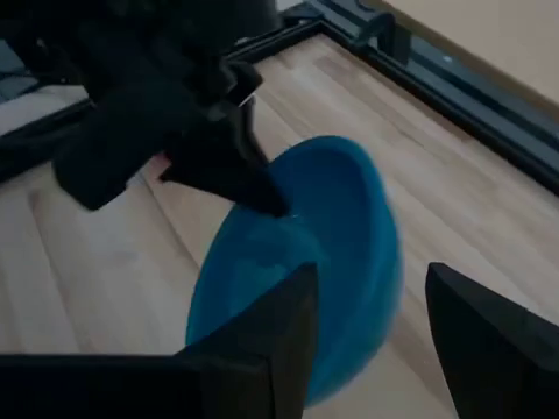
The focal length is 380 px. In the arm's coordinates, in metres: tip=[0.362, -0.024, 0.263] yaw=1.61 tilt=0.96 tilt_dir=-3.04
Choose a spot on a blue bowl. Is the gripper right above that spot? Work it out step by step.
Blue bowl: at (269, 251)
Where the gripper would land: (367, 408)
Error right in the picture: about -0.063 m
Error up in the picture: about 0.078 m
Picture right, in the arm's axes = (cos(yaw), sin(yaw)) = (cos(1.61), sin(1.61)) = (-0.039, 0.999)
Picture up, in the arm's axes = (-sin(yaw), cos(yaw)) = (-0.999, -0.039)
Move = error right * picture right + error up * picture up = -0.063 * (-0.039, 0.999) + 0.078 * (-0.999, -0.039) = (-0.075, -0.066) m
Goal = tip + move = (0.362, -0.024) + (-0.075, -0.066) = (0.287, -0.090) m
Length of the move = sqrt((-0.075)^2 + (-0.066)^2) = 0.100 m
Lined up (within 0.02 m)? 0.100 >= 0.02, so no
